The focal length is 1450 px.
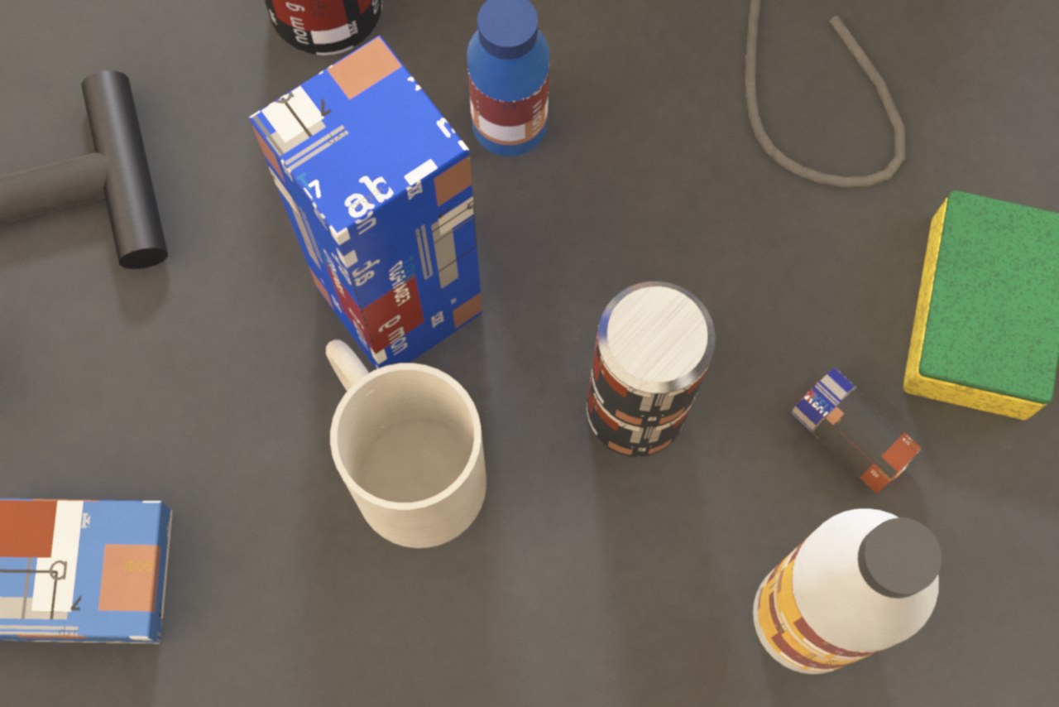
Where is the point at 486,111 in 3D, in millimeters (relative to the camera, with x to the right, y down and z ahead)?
(-23, -130, 776)

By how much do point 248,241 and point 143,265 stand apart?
58 mm

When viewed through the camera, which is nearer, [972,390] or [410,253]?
[410,253]

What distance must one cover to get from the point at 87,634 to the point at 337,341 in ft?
0.628

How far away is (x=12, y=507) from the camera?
0.735 metres

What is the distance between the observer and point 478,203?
81.4 cm

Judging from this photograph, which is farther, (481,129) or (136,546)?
(481,129)

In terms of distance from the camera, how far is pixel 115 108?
0.802m

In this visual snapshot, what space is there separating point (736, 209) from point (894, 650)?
0.830 ft

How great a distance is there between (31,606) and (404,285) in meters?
0.250

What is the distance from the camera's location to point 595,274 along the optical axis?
0.802 meters

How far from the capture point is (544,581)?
75.2 centimetres

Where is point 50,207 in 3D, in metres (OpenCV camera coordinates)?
(-0.263, -0.080, 0.796)

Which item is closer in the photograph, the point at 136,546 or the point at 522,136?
the point at 136,546

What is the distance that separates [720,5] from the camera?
852 mm

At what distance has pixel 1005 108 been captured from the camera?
2.732 feet

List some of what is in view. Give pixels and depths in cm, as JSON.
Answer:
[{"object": "sponge", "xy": [988, 308], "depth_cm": 75.6}, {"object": "bottle", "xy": [508, 78], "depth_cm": 74.0}]

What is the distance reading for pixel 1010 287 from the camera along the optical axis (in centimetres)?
76.0
